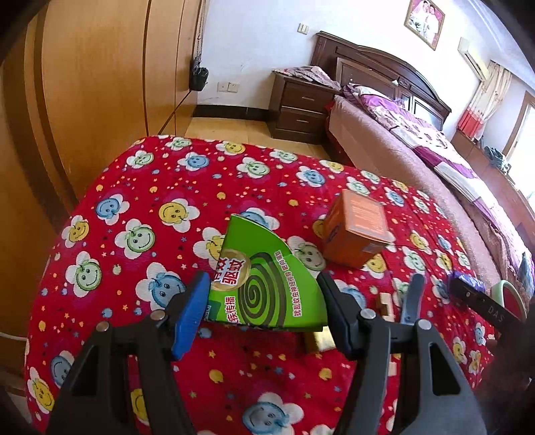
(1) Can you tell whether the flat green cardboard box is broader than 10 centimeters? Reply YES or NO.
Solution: NO
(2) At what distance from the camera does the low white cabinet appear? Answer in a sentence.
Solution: I can't spot any low white cabinet.
